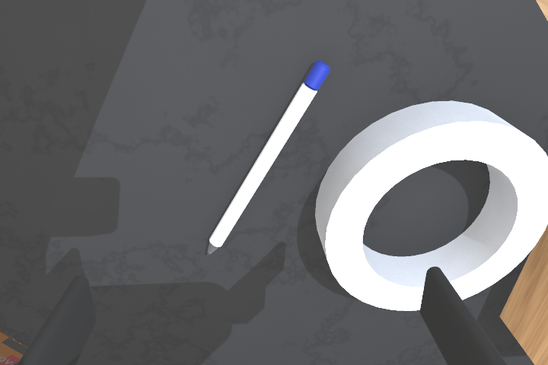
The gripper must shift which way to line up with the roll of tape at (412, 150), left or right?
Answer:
From what I can see, right.
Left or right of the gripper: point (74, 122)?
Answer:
It's left for point (74, 122).
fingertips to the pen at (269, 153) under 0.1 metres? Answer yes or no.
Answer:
Yes.
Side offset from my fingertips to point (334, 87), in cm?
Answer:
Should be 3.4 centimetres to the right.
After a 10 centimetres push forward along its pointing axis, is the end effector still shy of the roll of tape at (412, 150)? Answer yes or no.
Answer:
No.
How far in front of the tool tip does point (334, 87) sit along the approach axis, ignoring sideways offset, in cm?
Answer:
8.0 centimetres from the fingertips.
